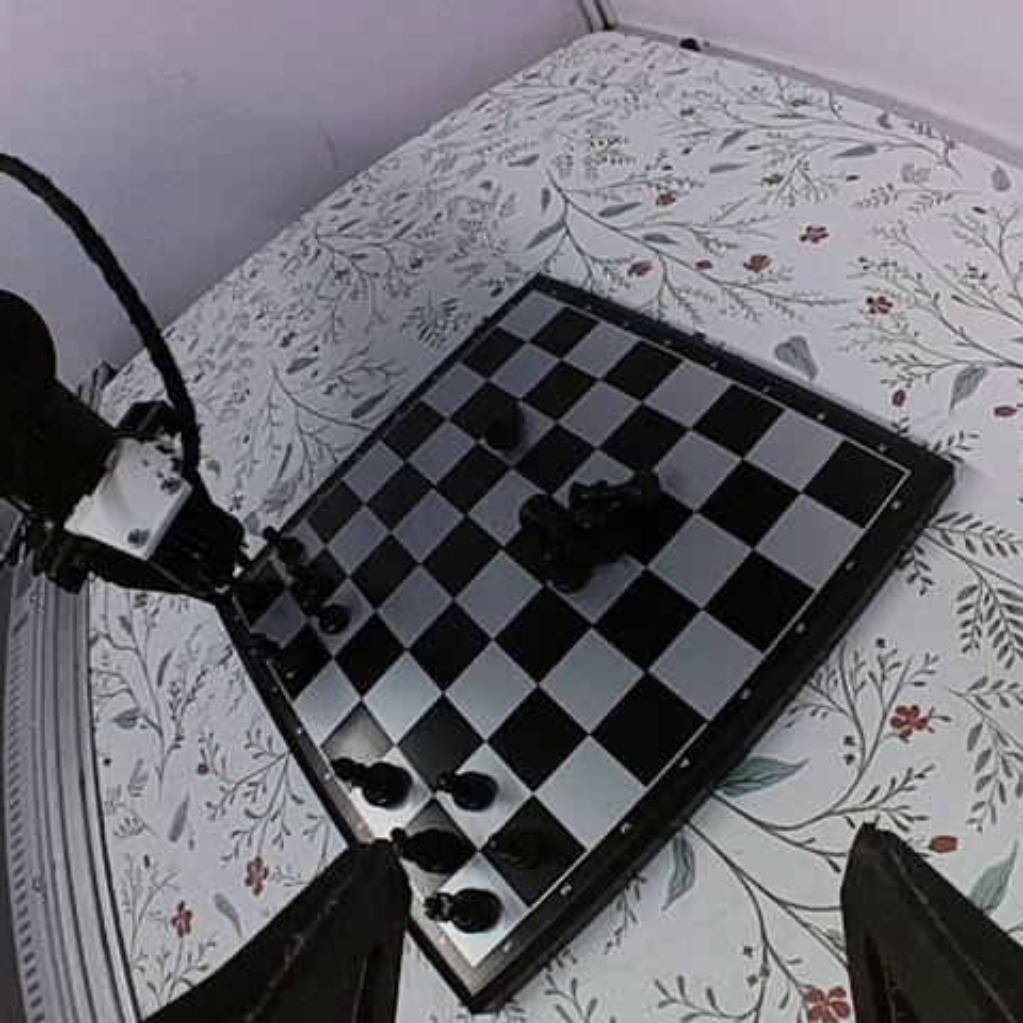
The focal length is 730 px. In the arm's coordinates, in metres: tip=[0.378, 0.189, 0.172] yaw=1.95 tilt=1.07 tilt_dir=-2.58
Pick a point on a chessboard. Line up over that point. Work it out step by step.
Chessboard: pixel (491, 687)
Spot straight below the gripper: (772, 911)
Gap right in the picture ≈ -0.104 m
Gap up in the picture ≈ 0.094 m
Picture right, in the arm's axes = (cos(yaw), sin(yaw)) = (cos(1.95), sin(1.95)) = (-0.370, 0.929)
Picture up, in the arm's axes = (-sin(yaw), cos(yaw)) = (-0.929, -0.370)
Move = gap right · picture right + gap up · picture up = -0.104 · (-0.370, 0.929) + 0.094 · (-0.929, -0.370) = (-0.049, -0.131) m
New position = tip + move = (0.378, 0.189) + (-0.049, -0.131) = (0.329, 0.058) m
Distance to move = √((-0.049)² + (-0.131)²) = 0.140 m
Already lined up (within 0.02 m)? 0.140 ≥ 0.02, so no
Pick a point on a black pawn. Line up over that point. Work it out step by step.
Black pawn: pixel (472, 789)
Spot straight below the gripper: (772, 911)
Gap right in the picture ≈ -0.108 m
Gap up in the picture ≈ 0.051 m
Picture right, in the arm's axes = (cos(yaw), sin(yaw)) = (cos(1.95), sin(1.95)) = (-0.370, 0.929)
Picture up, in the arm's axes = (-sin(yaw), cos(yaw)) = (-0.929, -0.370)
Move = gap right · picture right + gap up · picture up = -0.108 · (-0.370, 0.929) + 0.051 · (-0.929, -0.370) = (-0.007, -0.119) m
New position = tip + move = (0.378, 0.189) + (-0.007, -0.119) = (0.371, 0.070) m
Distance to move = √((-0.007)² + (-0.119)²) = 0.119 m
Already lined up (within 0.02 m)? 0.119 ≥ 0.02, so no
